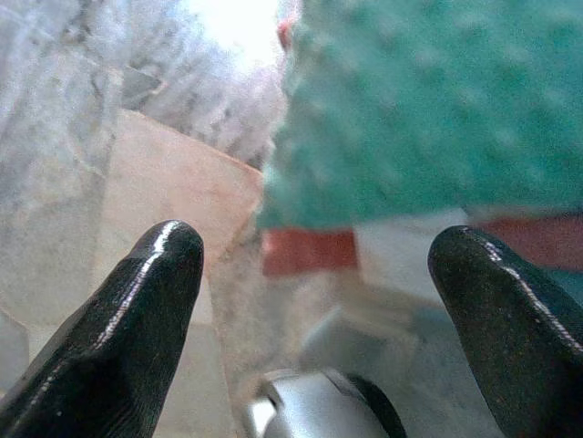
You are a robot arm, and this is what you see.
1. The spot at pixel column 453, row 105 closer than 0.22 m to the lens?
yes
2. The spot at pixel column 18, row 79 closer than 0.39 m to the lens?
no
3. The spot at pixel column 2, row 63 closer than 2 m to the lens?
yes
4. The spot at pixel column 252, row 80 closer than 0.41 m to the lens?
no
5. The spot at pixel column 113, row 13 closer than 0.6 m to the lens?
no
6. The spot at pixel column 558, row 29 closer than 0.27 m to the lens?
yes
